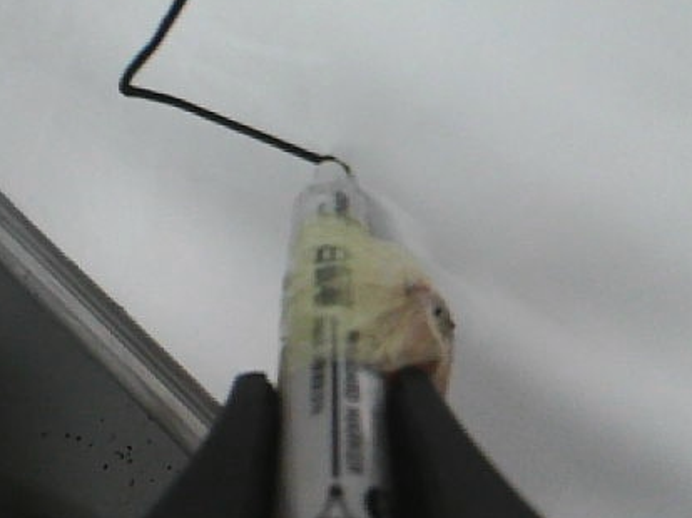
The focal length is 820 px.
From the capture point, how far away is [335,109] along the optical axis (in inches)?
7.37

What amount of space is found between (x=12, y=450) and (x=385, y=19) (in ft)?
3.644

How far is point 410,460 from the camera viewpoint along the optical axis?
0.091 meters

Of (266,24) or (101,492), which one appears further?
(101,492)

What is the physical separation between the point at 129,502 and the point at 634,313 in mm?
1047

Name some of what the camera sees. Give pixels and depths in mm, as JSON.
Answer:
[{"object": "marker pen", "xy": [330, 333], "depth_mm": 108}]

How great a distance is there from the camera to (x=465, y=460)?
0.296ft

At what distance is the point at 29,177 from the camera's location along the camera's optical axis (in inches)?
9.74

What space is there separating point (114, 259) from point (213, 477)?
0.537ft

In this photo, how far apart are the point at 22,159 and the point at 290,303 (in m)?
0.162

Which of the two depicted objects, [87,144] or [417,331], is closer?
[417,331]

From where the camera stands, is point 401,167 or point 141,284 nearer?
point 401,167

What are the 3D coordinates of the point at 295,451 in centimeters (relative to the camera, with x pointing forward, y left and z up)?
(9.6, 0.6, -2.2)

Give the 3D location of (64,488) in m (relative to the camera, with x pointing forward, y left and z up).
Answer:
(1.116, 0.376, -0.306)

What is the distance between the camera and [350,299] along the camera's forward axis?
114 mm

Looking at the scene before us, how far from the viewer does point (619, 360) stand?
174 millimetres

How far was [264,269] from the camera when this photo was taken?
0.697 ft

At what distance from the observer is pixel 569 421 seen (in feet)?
0.605
